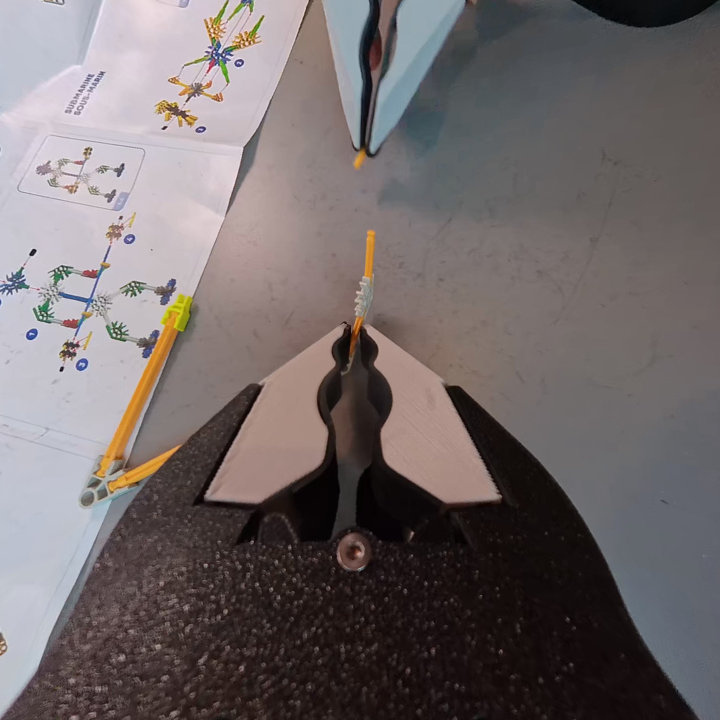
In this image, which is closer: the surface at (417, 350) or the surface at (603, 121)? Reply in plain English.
The surface at (417, 350) sits closer.
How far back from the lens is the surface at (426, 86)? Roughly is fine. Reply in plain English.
Looks like 8 inches.
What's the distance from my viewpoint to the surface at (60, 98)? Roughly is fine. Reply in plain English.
It's 8 inches away.
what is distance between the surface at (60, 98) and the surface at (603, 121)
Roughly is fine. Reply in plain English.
It comes to 14 inches.
